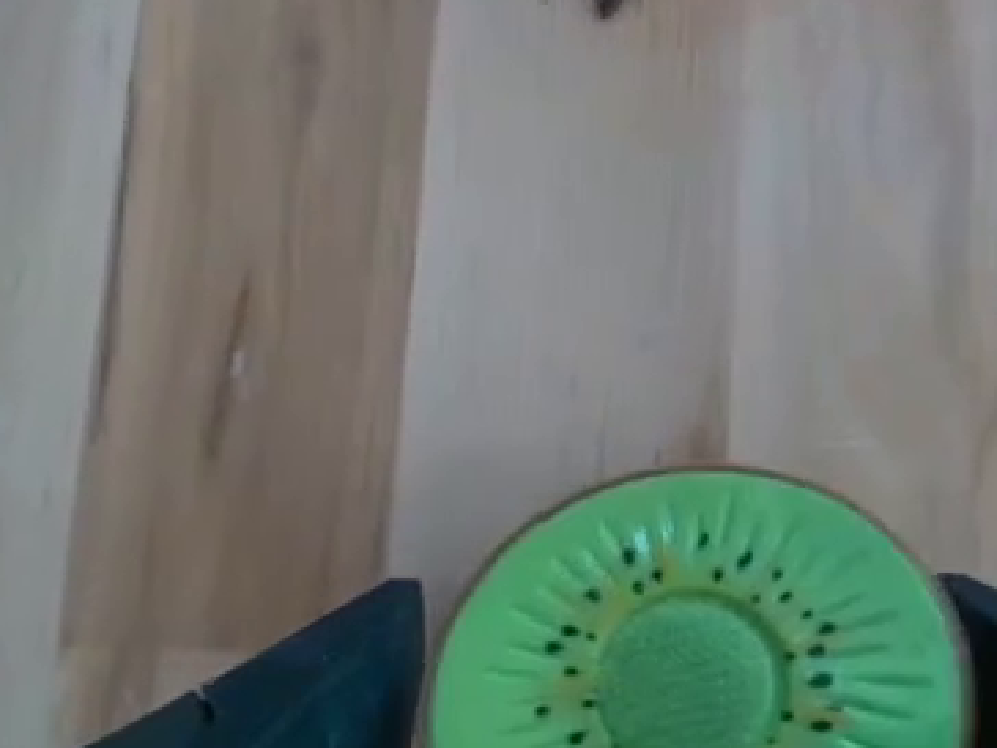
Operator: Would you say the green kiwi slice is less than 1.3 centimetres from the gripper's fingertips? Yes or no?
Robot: no
